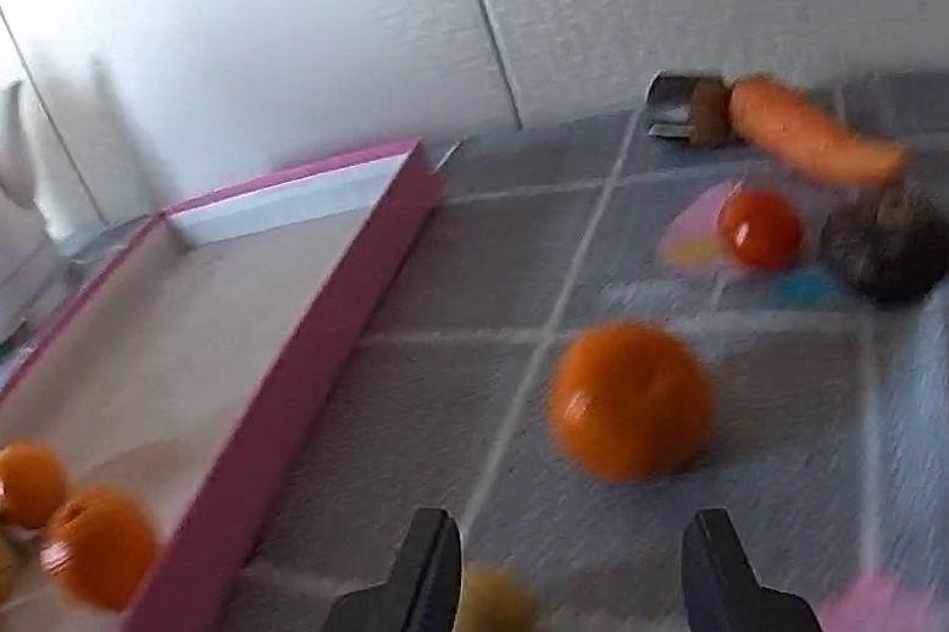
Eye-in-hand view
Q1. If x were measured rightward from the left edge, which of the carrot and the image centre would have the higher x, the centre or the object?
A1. the object

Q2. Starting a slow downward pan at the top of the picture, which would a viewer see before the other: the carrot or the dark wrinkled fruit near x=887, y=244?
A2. the carrot

